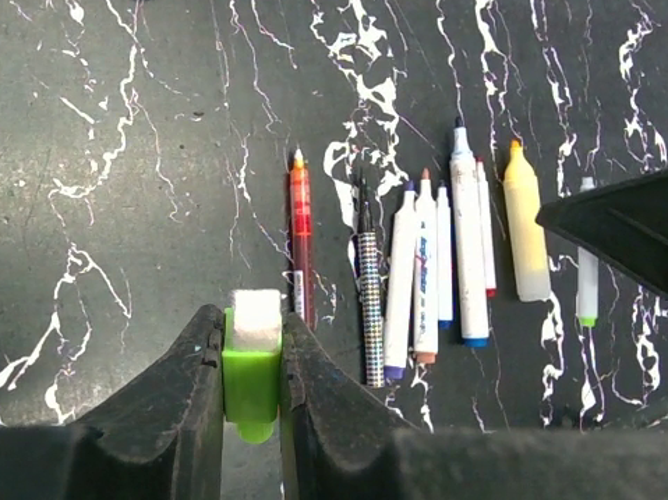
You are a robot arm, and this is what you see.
What's the as-the-crow-flies distance from point (543, 386) to point (307, 42)? Give it in metres.
Answer: about 0.269 m
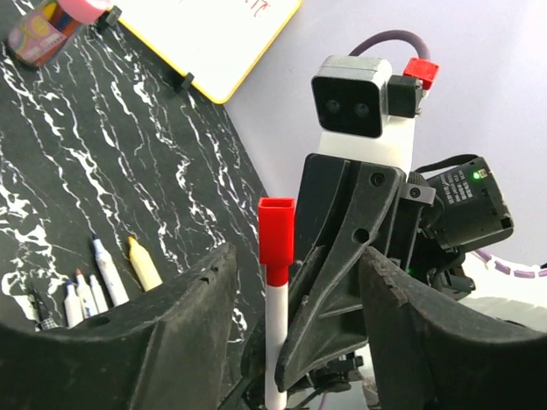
What's the as-the-crow-flies distance from point (283, 176) to point (435, 379)? Give it in metres.
Answer: about 0.782 m
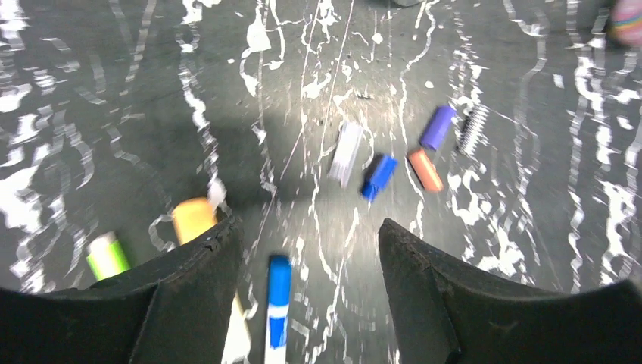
What's the as-the-crow-flies distance from point (544, 71) to point (612, 203)? Give it in metres.
Answer: about 0.126 m
